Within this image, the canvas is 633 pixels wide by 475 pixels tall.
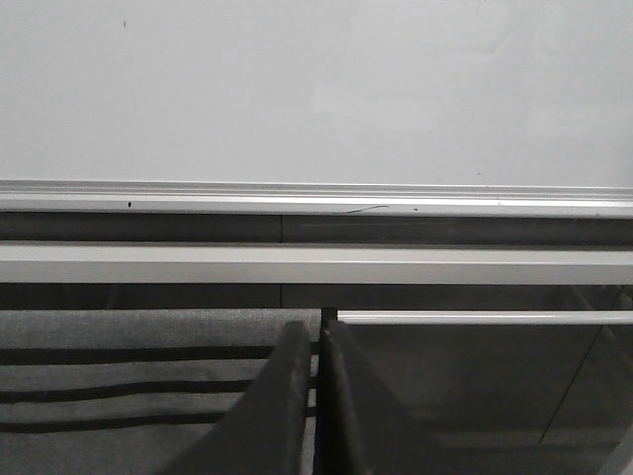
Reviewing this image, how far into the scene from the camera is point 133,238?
310 millimetres

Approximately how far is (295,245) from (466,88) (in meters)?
0.140

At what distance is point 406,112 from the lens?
26.0 cm

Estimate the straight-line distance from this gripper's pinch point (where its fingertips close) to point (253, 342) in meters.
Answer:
0.247

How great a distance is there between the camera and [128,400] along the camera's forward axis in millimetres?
377

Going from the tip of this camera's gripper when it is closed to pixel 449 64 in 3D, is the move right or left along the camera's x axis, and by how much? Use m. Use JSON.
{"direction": "right", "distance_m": 0.067}

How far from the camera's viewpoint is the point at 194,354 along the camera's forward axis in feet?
1.165

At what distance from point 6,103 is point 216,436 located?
0.810 ft

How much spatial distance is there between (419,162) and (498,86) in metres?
0.056

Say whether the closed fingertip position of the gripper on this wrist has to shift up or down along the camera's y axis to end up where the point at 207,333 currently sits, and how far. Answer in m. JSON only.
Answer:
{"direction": "down", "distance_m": 0.050}

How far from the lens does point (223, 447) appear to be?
6.5 cm

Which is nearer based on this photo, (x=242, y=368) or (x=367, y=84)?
(x=367, y=84)

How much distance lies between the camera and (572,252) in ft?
1.058

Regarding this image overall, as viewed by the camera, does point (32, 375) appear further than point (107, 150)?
Yes

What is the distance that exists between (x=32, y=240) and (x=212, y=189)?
124 millimetres

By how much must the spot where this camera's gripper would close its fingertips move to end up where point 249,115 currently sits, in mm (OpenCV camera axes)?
(-35, -87, 141)

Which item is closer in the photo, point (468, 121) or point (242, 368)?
point (468, 121)

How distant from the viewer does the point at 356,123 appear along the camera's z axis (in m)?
0.262

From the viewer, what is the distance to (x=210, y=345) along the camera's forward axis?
0.352 meters

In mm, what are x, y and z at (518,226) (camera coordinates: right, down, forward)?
(127, 5, 308)

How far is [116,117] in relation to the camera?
0.837 ft

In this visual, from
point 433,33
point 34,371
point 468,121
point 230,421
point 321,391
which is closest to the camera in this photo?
point 230,421

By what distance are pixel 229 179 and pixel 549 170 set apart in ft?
0.605

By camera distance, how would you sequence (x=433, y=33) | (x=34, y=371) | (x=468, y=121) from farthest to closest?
(x=34, y=371)
(x=468, y=121)
(x=433, y=33)

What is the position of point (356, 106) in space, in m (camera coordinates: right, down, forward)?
(0.021, -0.058, 0.257)

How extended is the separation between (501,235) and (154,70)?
228 millimetres

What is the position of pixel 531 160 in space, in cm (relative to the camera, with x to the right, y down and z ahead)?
(12.2, -3.2, 28.0)
